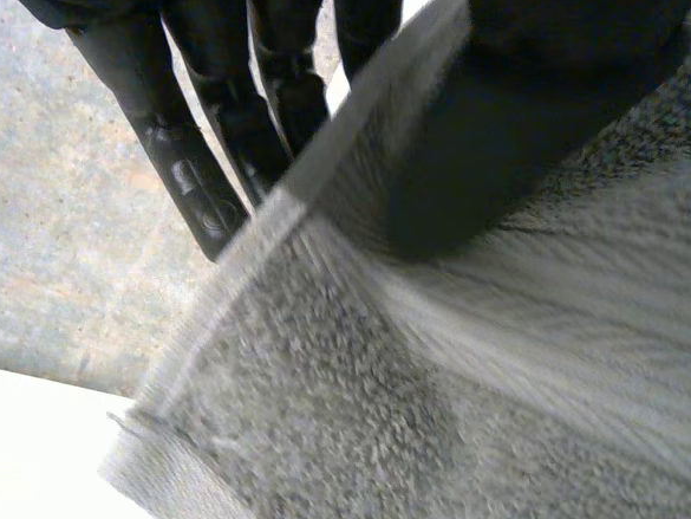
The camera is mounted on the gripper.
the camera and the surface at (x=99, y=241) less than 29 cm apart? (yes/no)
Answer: no
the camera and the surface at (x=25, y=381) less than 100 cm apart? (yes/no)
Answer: yes
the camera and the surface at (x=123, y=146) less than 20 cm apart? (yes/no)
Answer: no
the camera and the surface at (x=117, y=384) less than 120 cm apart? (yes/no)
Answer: yes
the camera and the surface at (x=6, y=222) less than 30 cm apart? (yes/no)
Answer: no
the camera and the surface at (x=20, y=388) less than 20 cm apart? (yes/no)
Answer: no
